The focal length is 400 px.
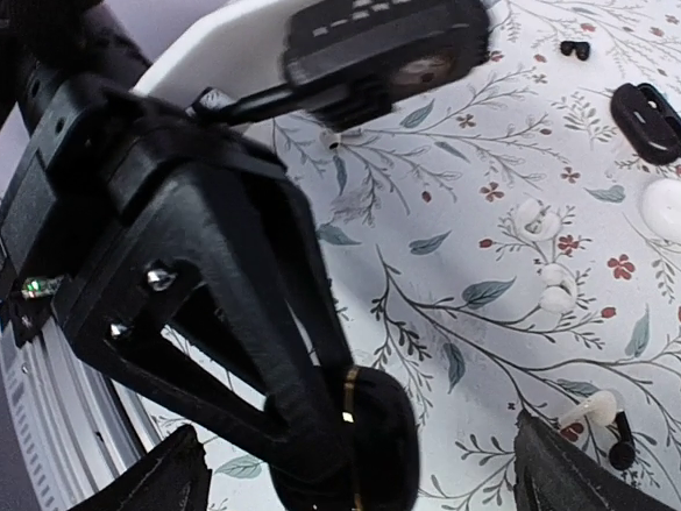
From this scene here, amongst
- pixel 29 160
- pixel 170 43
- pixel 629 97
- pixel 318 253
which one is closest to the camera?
pixel 29 160

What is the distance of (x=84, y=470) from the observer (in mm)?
236

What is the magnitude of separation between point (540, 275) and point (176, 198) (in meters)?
0.19

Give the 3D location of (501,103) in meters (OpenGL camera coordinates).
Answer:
(0.117, 0.111, -0.260)

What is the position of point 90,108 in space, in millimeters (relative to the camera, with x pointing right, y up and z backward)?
(-52, 30, -68)

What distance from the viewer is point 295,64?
8.3 cm

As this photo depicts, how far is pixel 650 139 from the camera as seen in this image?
0.19 m

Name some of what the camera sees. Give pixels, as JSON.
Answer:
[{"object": "small green light", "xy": [34, 285]}]

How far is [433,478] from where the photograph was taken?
0.18m

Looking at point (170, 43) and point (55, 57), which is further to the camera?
point (170, 43)

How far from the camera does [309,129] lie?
30.3 centimetres

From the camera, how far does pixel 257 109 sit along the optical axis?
10.3 centimetres

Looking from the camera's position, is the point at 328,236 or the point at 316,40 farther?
the point at 328,236

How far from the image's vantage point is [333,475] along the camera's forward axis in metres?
0.09

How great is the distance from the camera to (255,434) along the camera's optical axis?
9.0cm

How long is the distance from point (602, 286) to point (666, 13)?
0.32 metres

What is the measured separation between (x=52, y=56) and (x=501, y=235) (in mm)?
235

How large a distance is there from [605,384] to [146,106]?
229mm
